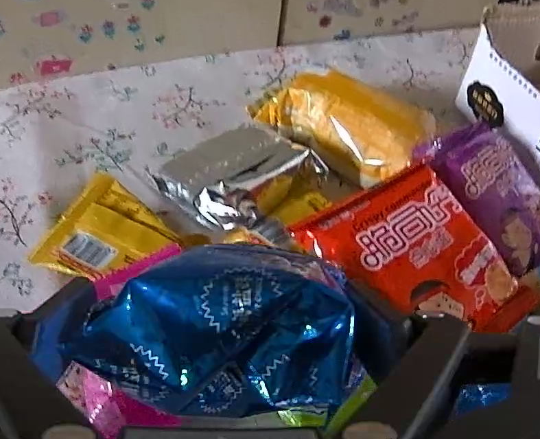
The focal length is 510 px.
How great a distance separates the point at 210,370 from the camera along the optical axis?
11.9 cm

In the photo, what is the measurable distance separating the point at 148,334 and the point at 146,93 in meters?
0.293

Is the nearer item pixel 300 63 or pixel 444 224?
pixel 444 224

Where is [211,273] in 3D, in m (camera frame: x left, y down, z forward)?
(0.014, 0.013, 0.126)

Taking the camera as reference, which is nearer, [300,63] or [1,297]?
[1,297]

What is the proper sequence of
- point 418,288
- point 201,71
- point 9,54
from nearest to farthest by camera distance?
point 418,288
point 9,54
point 201,71

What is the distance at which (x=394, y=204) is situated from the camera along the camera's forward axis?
0.252 metres

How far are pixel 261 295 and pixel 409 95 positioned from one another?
32.5cm

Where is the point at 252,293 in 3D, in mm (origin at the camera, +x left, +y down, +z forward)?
(4, 18, 124)

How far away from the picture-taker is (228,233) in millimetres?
260

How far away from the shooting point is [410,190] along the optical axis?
25.7 cm

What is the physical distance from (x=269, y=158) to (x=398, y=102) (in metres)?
0.097

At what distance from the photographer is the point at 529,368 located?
0.080 metres

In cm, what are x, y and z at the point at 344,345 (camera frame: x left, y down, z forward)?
(-1.9, 3.1, 12.4)

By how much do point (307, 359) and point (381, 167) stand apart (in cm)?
19.6

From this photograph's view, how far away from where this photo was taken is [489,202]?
279 mm

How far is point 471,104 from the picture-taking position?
0.368m

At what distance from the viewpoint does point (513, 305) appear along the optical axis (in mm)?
227

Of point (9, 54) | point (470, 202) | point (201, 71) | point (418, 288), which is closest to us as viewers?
point (418, 288)

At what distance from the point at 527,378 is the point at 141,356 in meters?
0.085

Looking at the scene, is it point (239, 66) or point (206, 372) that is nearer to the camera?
point (206, 372)

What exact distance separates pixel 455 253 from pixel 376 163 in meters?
0.085

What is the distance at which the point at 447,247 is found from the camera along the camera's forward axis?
23.8 centimetres
